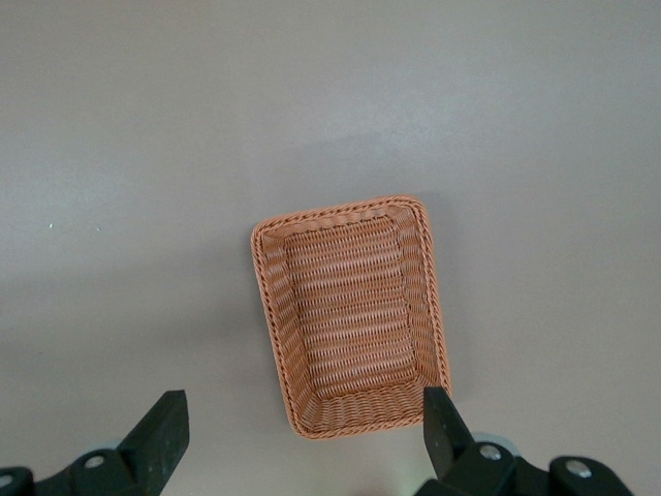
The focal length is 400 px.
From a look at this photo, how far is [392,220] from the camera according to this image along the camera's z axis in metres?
0.59

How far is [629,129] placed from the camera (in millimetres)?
568

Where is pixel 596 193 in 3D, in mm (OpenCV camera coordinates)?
(389, -83, 585)

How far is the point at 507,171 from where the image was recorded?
0.58 m

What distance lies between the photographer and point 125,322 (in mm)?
631

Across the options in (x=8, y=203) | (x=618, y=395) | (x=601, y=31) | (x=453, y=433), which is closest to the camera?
(x=453, y=433)

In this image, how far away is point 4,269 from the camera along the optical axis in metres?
0.62

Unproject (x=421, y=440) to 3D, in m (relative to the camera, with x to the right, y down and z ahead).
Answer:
(0.147, 0.316, 0.658)

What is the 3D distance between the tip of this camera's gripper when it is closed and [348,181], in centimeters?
45.5

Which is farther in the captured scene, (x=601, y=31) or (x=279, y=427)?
(x=279, y=427)

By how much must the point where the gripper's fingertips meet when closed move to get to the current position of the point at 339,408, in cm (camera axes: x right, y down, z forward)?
(2.1, 19.2, 46.7)

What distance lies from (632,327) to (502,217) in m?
0.28

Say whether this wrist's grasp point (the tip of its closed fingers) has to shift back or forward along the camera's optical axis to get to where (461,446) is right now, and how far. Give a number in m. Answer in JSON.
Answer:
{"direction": "back", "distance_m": 0.051}

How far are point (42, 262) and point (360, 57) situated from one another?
1.881 feet

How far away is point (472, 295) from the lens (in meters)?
0.62

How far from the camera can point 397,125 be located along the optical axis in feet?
1.88

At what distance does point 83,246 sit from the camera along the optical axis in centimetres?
61.1

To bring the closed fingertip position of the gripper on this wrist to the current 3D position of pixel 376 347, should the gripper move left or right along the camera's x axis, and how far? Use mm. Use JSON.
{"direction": "right", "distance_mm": 79}

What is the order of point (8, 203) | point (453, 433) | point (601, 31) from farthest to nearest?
point (8, 203) → point (601, 31) → point (453, 433)

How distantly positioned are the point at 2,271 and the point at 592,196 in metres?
0.91

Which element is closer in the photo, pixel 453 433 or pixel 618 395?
pixel 453 433

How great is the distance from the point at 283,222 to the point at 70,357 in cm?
42.5

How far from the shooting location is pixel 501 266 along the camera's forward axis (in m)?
0.61

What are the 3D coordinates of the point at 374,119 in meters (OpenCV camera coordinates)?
(0.059, -0.187, 0.572)

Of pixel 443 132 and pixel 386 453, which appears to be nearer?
pixel 443 132

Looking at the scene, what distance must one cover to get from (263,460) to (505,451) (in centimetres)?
66.1

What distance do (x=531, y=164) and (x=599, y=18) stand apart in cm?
21.1
